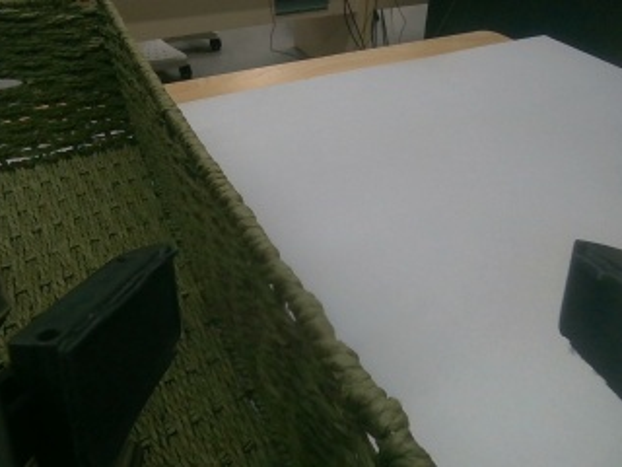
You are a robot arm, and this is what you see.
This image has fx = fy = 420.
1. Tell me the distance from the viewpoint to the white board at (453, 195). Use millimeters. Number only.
332
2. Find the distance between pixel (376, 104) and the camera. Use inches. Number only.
17.4
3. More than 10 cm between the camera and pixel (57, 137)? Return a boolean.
True
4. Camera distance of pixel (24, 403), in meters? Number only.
0.059
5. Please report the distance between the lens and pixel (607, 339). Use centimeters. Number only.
7.7
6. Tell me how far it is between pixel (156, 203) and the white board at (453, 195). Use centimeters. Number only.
22.7
